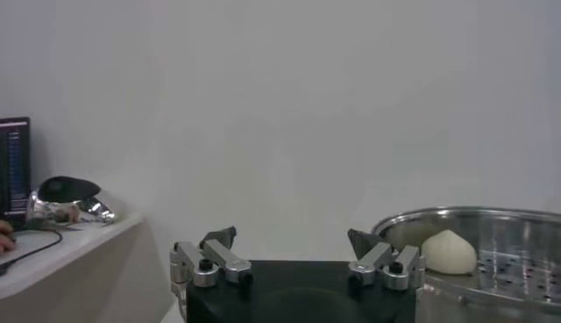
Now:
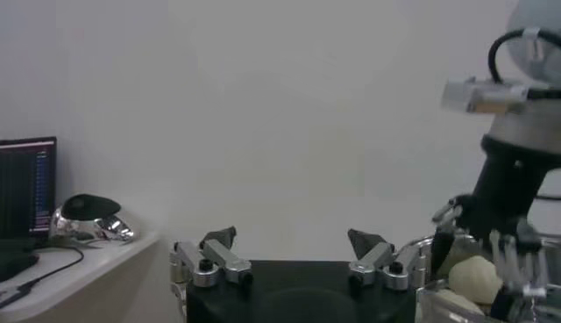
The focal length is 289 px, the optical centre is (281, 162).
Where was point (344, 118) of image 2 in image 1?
[326, 98]
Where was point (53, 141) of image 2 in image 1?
[26, 122]
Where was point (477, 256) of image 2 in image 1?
[446, 230]
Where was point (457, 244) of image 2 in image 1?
[428, 220]
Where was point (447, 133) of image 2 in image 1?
[426, 114]
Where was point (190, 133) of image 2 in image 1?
[170, 114]
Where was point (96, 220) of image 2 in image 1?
[75, 202]
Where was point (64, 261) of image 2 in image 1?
[42, 242]
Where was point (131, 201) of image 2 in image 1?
[111, 183]
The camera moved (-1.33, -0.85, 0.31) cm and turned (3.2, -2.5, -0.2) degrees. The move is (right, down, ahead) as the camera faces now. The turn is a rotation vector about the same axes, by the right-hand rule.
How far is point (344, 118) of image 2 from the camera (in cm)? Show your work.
Same point in image 1: (326, 98)
Lens distortion: small
Corrected for the turn = (326, 98) rotated by (-3.2, 2.5, 0.2) degrees = (339, 114)
Parallax in x = 339 - 344 = -5 px, too small to triangulate
Estimated depth ~ 63.9 cm
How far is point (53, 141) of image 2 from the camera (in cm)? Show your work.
Same point in image 1: (26, 122)
Lens distortion: small
Corrected for the turn = (26, 122) rotated by (-3.2, 2.5, 0.2) degrees = (49, 139)
Parallax in x = 49 - 53 = -4 px, too small to triangulate
Estimated depth ~ 70.0 cm
